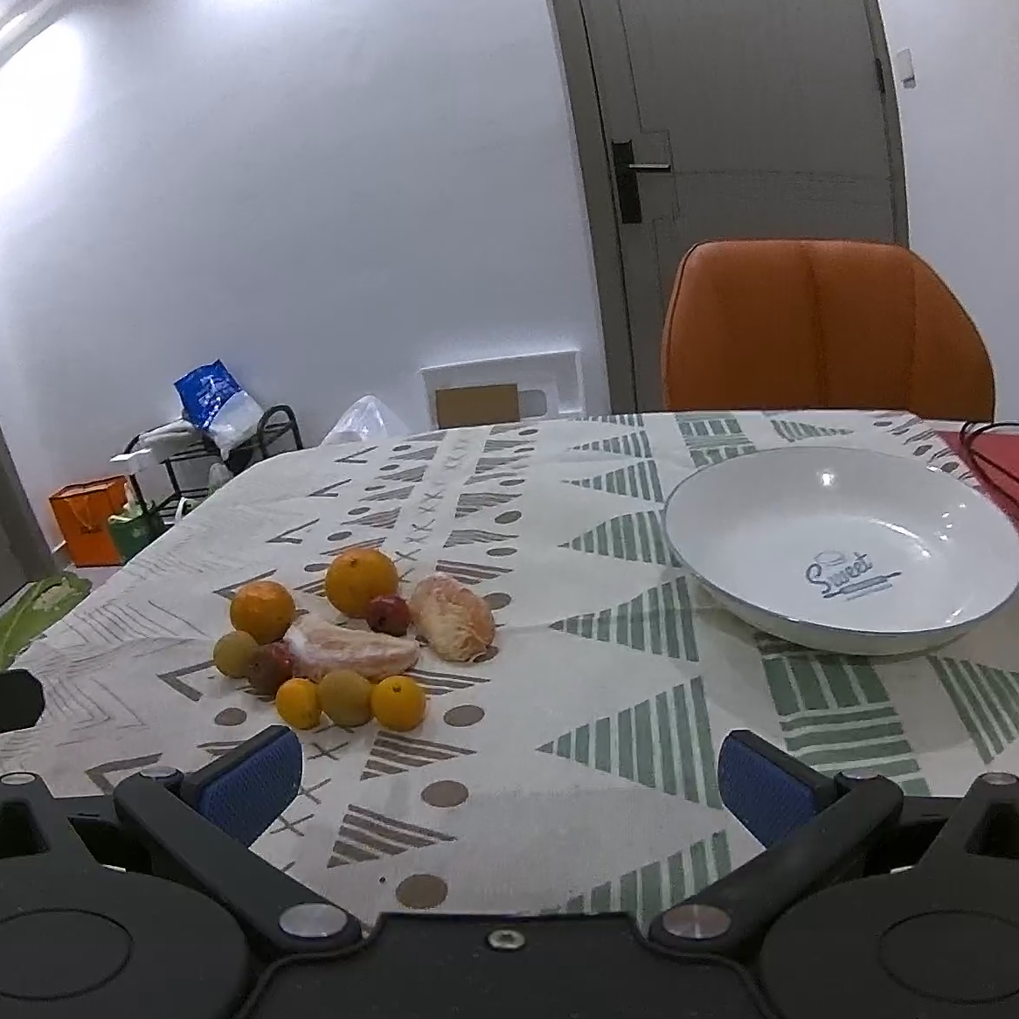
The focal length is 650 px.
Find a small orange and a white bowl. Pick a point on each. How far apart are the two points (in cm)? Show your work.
Small orange: pixel (363, 573), depth ~ 36.2 cm
White bowl: pixel (829, 546), depth ~ 35.1 cm
Difference in the image plane ~ 27.1 cm
Depth difference = 36.2 - 35.1 = 1.1 cm
Total distance = sqrt(difference in the image plane**2 + depth difference**2) = sqrt(27.1**2 + 1.1**2) = 27.1 cm
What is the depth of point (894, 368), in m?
0.73
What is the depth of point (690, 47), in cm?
120.8
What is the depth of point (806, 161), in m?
1.31
